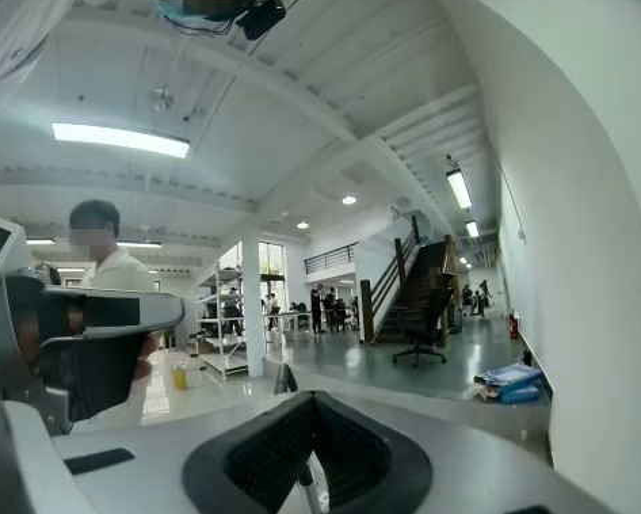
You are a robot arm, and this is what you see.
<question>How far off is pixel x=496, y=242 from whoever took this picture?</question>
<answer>about 437.2 cm</answer>
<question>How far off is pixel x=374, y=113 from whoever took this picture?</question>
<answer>about 183.0 cm</answer>
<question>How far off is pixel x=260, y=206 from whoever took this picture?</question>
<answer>about 318.7 cm</answer>
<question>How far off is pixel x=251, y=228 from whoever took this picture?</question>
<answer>about 358.8 cm</answer>
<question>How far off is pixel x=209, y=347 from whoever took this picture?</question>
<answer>about 399.9 cm</answer>
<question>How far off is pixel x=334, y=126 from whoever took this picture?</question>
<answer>about 179.1 cm</answer>
